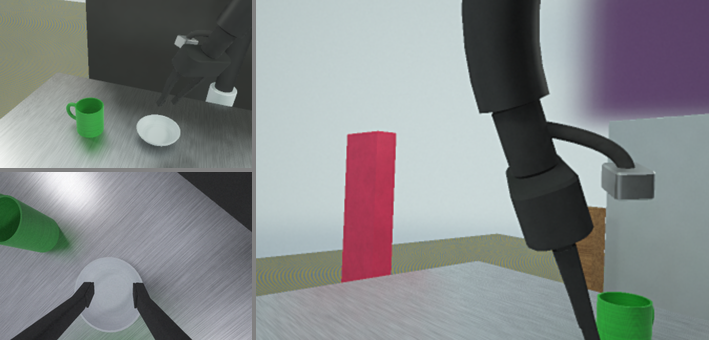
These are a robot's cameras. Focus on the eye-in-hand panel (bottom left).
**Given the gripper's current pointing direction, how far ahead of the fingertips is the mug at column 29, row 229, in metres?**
Something like 0.08 m.

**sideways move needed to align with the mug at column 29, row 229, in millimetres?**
It comes to 130 mm left.

